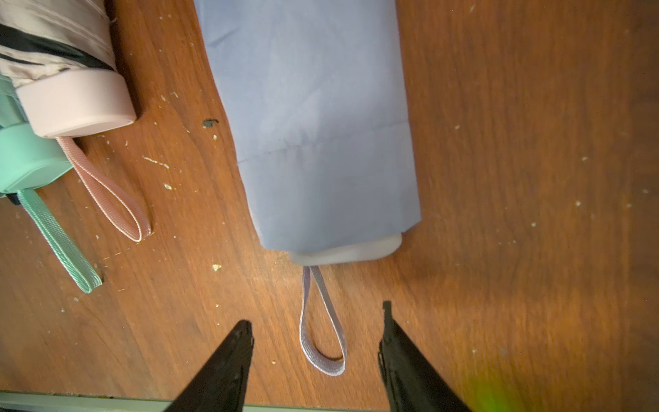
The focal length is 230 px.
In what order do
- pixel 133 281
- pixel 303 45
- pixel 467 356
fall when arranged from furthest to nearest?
pixel 133 281 → pixel 467 356 → pixel 303 45

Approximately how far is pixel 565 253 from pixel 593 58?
0.072 meters

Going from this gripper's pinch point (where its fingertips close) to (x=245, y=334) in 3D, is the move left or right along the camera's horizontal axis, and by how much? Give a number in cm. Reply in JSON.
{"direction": "left", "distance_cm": 2.8}

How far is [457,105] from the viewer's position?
98 millimetres

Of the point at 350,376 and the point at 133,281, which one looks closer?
the point at 350,376

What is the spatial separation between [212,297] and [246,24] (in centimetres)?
14.8

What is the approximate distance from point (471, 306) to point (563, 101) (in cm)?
9.1

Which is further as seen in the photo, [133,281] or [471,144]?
[133,281]

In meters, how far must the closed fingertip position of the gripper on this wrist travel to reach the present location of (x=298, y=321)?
0.052

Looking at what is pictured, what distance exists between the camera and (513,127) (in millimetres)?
95

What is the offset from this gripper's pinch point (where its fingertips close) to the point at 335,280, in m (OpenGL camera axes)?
(0.008, 0.010, -0.034)

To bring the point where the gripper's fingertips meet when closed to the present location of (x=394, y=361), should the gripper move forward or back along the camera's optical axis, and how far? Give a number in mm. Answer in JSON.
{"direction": "back", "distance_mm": 20}

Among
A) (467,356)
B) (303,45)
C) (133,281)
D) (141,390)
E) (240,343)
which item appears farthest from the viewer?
(141,390)

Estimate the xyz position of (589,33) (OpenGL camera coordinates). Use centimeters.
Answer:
(9.8, 5.7, -8.3)

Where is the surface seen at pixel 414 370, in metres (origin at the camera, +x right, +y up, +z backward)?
(0.026, -0.043, -0.063)

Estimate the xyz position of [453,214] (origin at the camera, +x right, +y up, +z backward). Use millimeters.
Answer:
(62, -5, -108)

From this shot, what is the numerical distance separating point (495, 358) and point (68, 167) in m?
0.270

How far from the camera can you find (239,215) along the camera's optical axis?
134 mm

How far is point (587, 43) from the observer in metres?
0.084

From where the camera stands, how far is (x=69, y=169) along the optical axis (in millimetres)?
158

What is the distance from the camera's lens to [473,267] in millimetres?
111

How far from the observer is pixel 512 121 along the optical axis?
9.5 cm

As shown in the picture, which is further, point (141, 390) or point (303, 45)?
point (141, 390)

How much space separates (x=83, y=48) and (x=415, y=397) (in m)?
0.187

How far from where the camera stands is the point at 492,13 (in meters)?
0.089

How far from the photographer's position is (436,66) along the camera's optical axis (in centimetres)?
9.6

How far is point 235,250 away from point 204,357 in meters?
0.091
